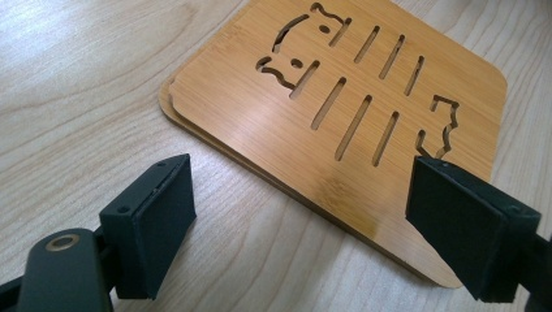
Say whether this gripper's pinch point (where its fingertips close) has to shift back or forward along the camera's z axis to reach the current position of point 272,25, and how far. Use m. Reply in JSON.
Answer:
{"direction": "forward", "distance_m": 0.025}

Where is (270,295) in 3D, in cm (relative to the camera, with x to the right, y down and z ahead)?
(-0.2, 4.8, 9.7)

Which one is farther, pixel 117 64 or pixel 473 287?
pixel 117 64

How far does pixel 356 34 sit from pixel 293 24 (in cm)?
3.4

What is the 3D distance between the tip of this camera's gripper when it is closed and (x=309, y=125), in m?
0.022

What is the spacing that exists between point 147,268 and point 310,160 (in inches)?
2.74

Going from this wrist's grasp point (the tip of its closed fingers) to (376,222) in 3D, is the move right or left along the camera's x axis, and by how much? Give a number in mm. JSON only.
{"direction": "right", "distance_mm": 29}

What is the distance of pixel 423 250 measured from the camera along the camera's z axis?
0.358 feet

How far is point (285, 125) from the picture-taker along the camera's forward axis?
117 millimetres

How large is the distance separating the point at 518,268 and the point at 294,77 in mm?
100

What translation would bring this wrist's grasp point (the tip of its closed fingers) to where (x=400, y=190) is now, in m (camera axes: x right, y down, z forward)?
(0.042, 0.007, 0.004)

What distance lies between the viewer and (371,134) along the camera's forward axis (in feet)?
0.412

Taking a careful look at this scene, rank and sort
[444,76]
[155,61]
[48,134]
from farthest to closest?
[444,76]
[155,61]
[48,134]

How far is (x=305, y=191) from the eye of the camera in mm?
108

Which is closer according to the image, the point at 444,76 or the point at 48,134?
the point at 48,134

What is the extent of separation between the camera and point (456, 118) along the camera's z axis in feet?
0.467

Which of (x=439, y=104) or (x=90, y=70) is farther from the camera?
(x=439, y=104)

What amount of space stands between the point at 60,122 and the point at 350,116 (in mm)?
116

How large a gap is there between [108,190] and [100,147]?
0.017 m

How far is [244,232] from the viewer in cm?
10.4

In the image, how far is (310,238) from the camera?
0.108m

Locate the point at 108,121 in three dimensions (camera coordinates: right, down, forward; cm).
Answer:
(-6.5, -1.4, 10.9)

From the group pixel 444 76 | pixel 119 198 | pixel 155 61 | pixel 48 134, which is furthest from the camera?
pixel 444 76

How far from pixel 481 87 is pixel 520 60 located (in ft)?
0.214

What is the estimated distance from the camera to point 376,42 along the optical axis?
0.152m

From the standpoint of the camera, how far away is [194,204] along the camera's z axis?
104 millimetres

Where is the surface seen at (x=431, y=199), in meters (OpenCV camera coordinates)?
(0.045, 0.012, 0.081)
